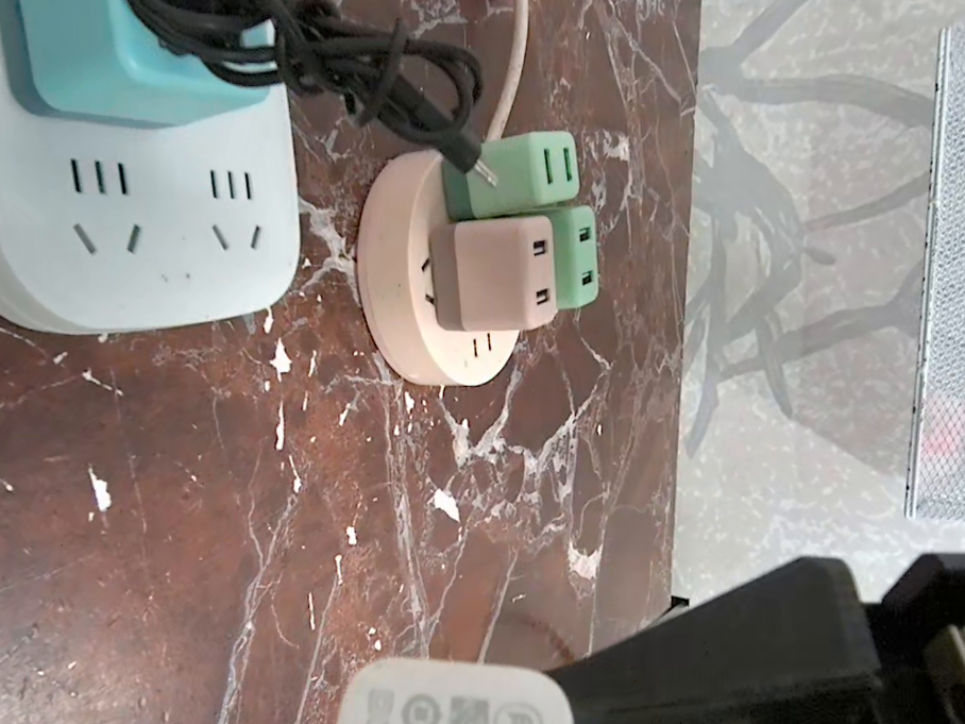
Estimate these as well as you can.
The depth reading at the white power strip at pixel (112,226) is 187 millimetres.
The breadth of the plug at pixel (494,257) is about 50 millimetres.
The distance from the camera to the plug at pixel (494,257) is 284 millimetres.
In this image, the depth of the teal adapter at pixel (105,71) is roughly 146 millimetres.
